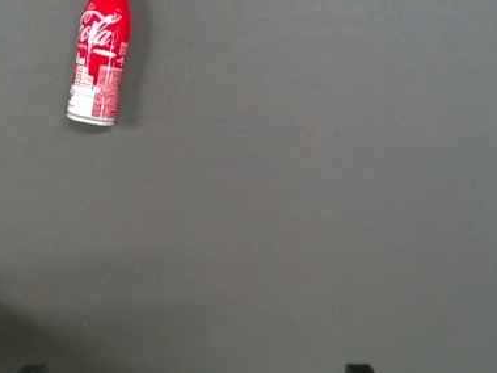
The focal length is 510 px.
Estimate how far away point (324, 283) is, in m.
0.632
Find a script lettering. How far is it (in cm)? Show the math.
Location: (100, 28)
Endpoints: (80, 29), (114, 34)
Size in pixels = sqrt((114 - 80)^2 + (34 - 29)^2) = 34 px
Real size ≈ 3.5 cm
Distance = focal length * real size / size in pixels = 510 * 3.5 / 34 = 52.5 cm
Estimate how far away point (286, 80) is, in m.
0.577
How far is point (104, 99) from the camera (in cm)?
54.0
